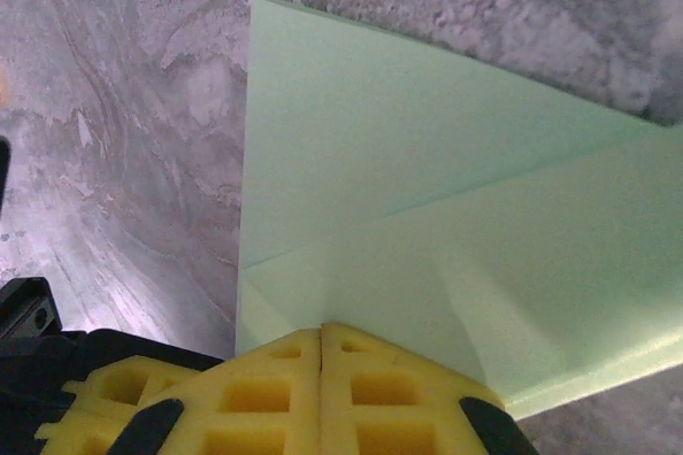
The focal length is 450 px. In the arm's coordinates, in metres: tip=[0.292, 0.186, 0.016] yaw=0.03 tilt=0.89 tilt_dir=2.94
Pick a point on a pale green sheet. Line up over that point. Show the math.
Pale green sheet: at (534, 282)
Spot straight below the gripper: (334, 342)
Offset right in the picture: about 0.040 m
Offset up in the picture: about 0.031 m
Picture right, in the arm's axes = (cos(yaw), sin(yaw)) = (cos(0.03), sin(0.03)) = (1.000, 0.030)
Picture up, in the arm's axes = (-sin(yaw), cos(yaw)) = (-0.030, 1.000)
Move = offset right * picture right + offset up * picture up = 0.040 * (1.000, 0.030) + 0.031 * (-0.030, 1.000) = (0.039, 0.032) m
New position = tip + move = (0.292, 0.186) + (0.039, 0.032) = (0.331, 0.218) m
Length of the move = sqrt(0.039^2 + 0.032^2) = 0.050 m
Lined up before the move (within 0.02 m)? 0.050 >= 0.02, so no
